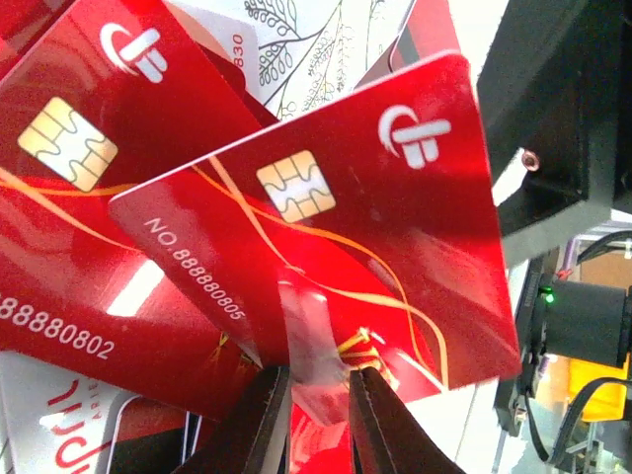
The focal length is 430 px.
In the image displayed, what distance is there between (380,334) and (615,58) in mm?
77

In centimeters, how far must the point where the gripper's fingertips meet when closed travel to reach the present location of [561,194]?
8.0

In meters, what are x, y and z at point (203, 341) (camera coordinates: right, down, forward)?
(-0.021, 0.020, 0.080)

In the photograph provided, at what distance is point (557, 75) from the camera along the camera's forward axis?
85 millimetres

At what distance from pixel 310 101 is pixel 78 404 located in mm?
79

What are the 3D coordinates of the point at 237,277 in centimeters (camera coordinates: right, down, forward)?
(-1.4, 0.7, 7.5)

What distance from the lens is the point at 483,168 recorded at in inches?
2.46

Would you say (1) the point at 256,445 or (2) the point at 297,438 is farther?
(2) the point at 297,438

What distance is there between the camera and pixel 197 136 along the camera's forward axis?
0.074 metres

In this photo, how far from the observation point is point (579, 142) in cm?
10.0

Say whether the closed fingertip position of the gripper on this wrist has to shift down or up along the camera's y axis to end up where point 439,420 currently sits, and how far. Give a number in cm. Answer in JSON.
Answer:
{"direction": "down", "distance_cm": 5.7}

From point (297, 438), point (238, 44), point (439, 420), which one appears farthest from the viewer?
point (439, 420)

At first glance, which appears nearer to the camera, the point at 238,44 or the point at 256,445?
the point at 256,445

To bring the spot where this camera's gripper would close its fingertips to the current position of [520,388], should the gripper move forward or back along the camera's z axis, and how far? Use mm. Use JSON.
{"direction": "forward", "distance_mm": 227}

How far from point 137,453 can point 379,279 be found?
0.052 meters

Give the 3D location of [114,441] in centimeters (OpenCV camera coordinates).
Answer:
(-3.3, 3.4, 7.0)

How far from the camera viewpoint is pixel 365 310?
8.2 cm

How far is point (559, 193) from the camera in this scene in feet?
0.371

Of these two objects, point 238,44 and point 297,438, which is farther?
point 297,438

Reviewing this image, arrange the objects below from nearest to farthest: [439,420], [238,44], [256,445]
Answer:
[256,445] < [238,44] < [439,420]

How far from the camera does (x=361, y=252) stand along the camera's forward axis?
0.073 metres

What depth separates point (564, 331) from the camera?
33.7 cm

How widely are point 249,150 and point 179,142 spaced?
18 mm

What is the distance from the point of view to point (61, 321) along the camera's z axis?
2.36 inches

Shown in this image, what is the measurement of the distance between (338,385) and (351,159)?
0.191ft

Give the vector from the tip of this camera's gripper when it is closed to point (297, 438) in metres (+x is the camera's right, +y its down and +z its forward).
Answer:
(-0.006, 0.015, 0.009)
